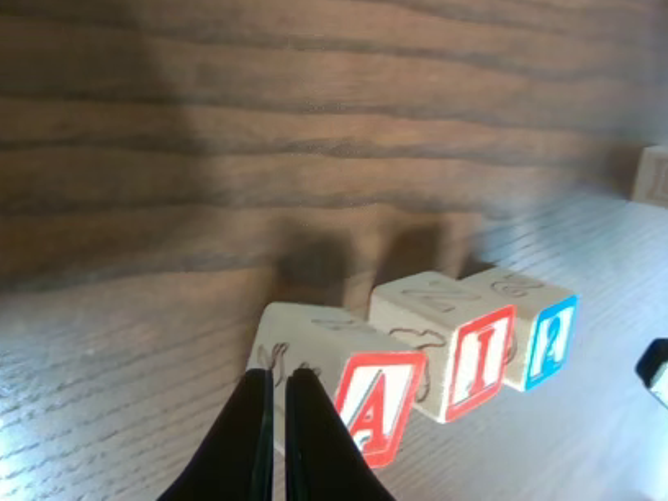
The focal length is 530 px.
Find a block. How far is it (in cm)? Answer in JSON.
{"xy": [447, 318], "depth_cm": 14.2}
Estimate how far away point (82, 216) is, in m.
0.100
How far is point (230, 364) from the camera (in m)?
0.132
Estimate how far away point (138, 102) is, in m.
0.101
